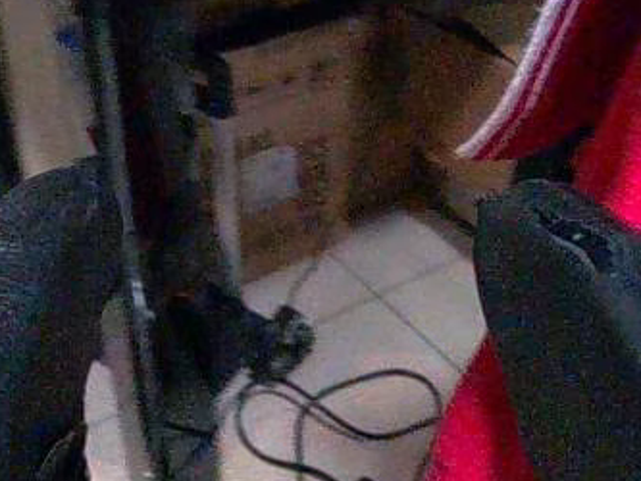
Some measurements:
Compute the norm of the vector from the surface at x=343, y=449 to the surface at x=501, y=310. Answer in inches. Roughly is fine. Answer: About 37 inches
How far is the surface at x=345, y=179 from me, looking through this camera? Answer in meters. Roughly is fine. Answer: About 1.26 meters
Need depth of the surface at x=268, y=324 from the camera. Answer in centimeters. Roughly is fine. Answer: About 111 centimeters
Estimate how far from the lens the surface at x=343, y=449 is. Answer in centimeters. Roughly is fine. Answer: About 102 centimeters
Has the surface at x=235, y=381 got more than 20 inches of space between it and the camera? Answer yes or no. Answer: Yes
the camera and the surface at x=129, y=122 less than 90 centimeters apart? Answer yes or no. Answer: Yes
